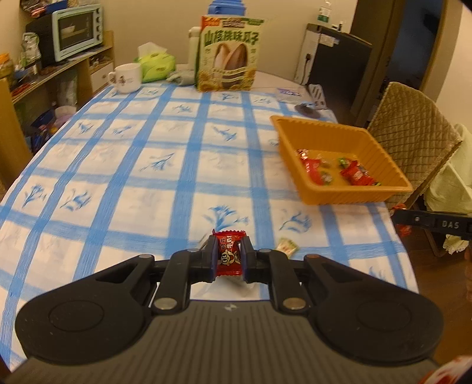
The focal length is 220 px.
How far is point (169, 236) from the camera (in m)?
0.289
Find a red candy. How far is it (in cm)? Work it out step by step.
Pixel: (228, 239)
Edges: (227, 275), (229, 230)
Size in pixels = sqrt((229 - 227)^2 + (275 - 230)^2) = 45 px
Actual size: about 3.0 cm
Distance from the camera = focal length * actual size / size in pixels = 220 * 3.0 / 45 = 14.7 cm
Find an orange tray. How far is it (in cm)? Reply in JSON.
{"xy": [330, 140], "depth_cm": 47.9}
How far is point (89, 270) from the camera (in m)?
0.230
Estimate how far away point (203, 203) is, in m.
0.338
